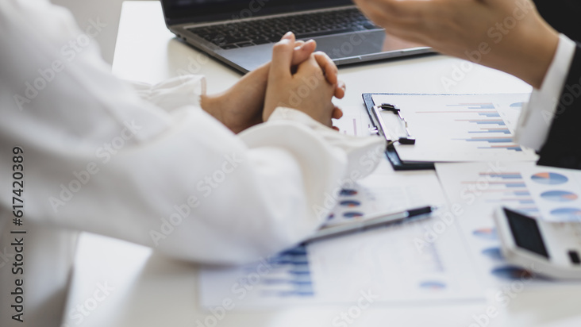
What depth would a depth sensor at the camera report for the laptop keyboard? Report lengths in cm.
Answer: 145 cm from the camera.
